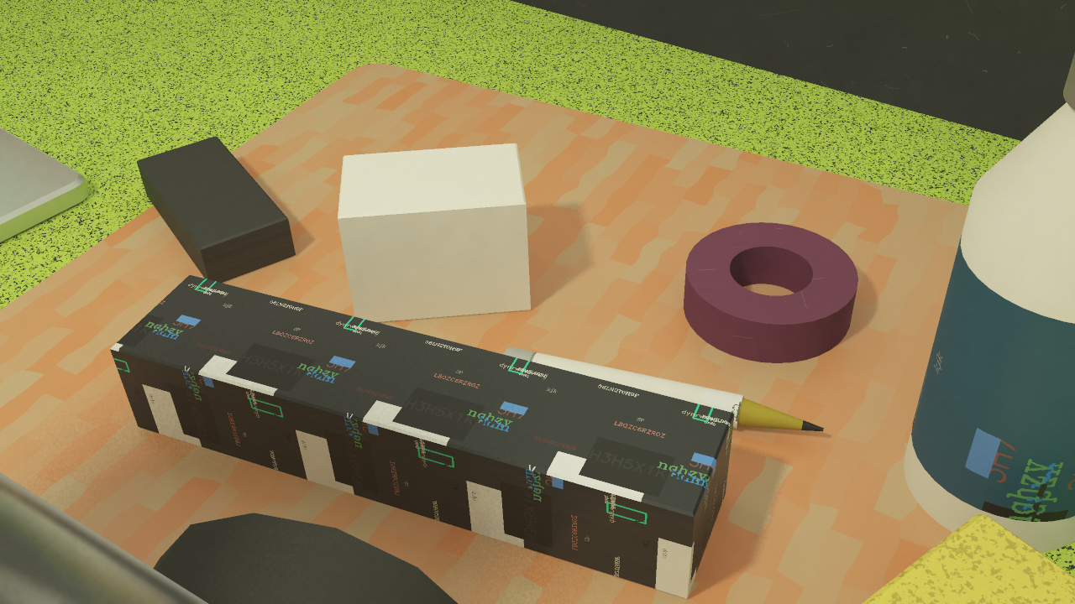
Seen from the camera, the box at (436, 428) lies at a depth of 13 inches.
The 3D distance between the point at (247, 417) and the point at (1039, 325) comes to 10 inches.
From where the picture was taken, the block at (216, 210) is about 18 inches away.
The point at (636, 563) sits 13 inches from the camera.
From where the picture was taken, the point at (1039, 325) is about 11 inches away.
distance from the box at (436, 428) to the block at (216, 210) is roughly 7 inches
